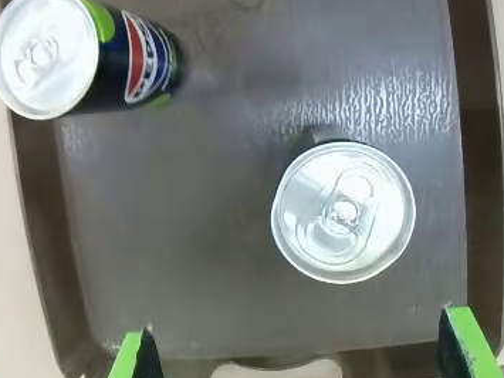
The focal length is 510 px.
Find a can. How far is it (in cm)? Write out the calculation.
Position in the image: (342, 212)
Opposite edges: (321, 280), (366, 145)
Size in the image = sqrt((366 - 321)^2 + (280 - 145)^2) = 142 px
Physical size: about 5.1 cm
Distance from the camera = focal length * physical size / size in the image = 510 * 5.1 / 142 = 18.3 cm
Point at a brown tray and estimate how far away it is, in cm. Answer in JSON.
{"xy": [234, 83], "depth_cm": 29.6}
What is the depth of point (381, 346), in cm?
31.4
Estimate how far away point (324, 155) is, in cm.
17.8
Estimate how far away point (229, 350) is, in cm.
32.2
